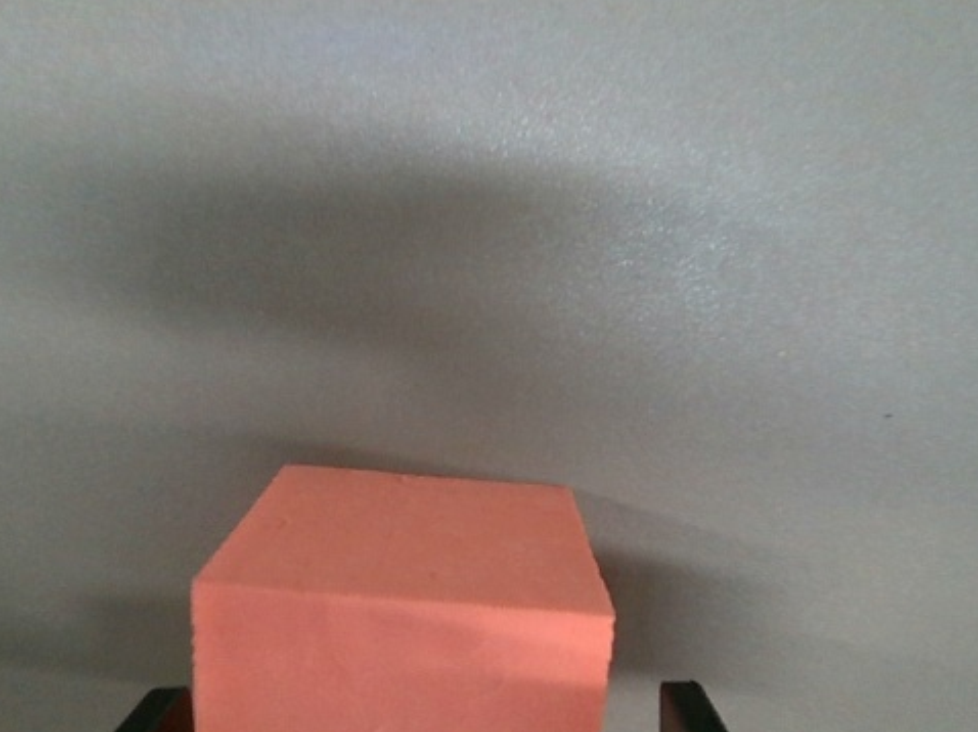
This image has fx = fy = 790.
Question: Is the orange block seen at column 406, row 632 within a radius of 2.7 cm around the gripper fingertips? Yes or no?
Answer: no

